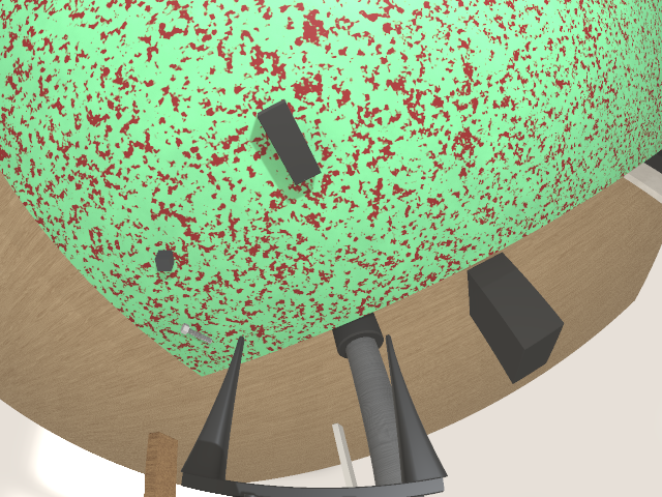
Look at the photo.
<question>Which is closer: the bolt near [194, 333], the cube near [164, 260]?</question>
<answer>cube</answer>
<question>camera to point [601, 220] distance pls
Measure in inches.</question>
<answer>65.9</answer>
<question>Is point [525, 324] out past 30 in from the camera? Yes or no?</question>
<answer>yes</answer>
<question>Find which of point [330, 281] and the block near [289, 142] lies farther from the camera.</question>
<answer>point [330, 281]</answer>
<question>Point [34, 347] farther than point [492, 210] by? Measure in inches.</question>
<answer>35.5</answer>
